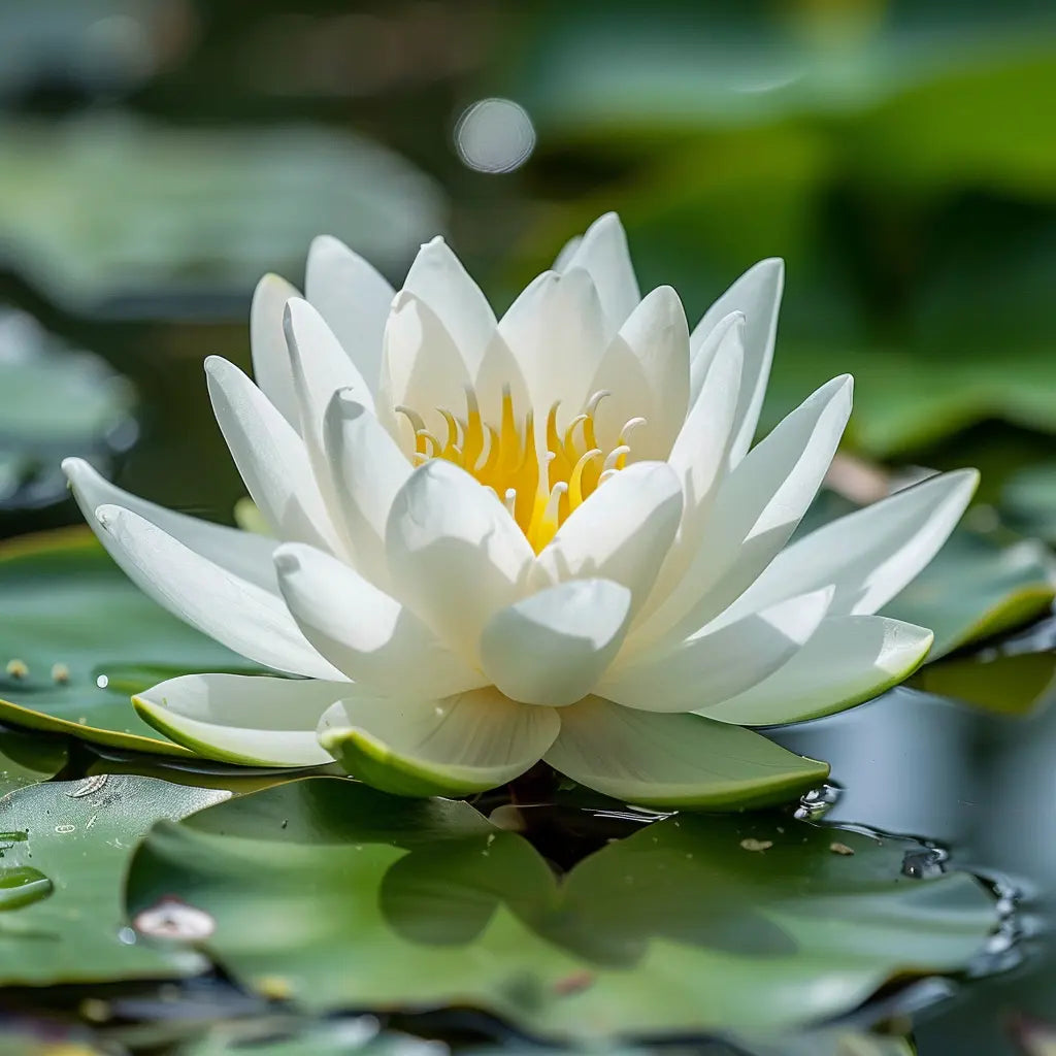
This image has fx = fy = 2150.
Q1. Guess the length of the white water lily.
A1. 120 mm

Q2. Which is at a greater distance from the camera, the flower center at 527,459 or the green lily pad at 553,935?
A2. the flower center

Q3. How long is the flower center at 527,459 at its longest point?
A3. 34 mm

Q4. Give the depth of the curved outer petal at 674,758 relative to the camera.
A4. 301 mm

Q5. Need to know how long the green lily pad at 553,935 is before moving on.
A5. 111 mm

